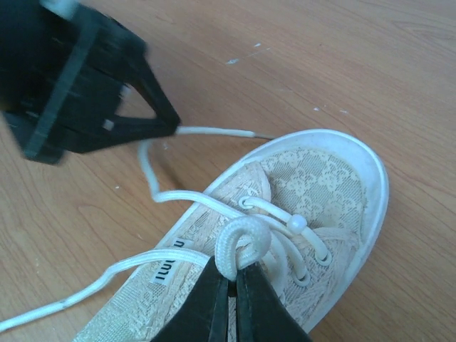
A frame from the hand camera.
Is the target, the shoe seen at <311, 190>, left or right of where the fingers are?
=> Should be right.
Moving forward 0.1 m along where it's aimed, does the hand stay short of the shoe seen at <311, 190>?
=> no
